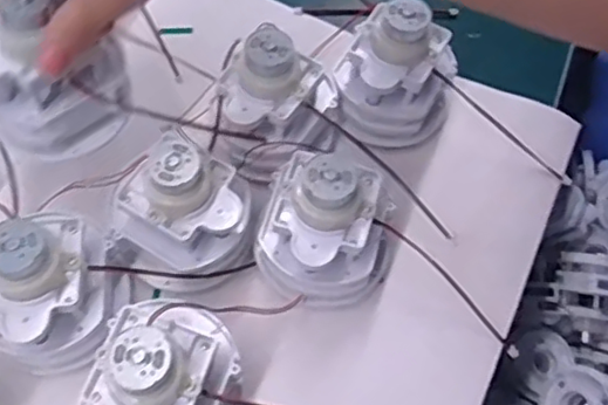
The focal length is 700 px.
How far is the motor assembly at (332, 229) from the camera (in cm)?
33.5
